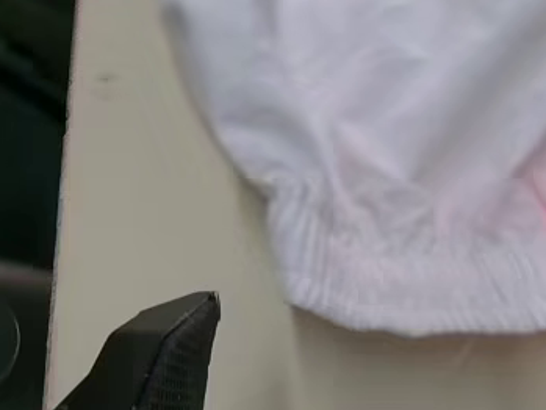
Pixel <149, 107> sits 0.183 m from the camera.
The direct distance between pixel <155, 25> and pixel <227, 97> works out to 0.032 m.
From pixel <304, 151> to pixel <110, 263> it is 0.061 m.
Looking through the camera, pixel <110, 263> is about 0.171 m away.
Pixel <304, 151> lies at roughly 0.173 m from the camera.
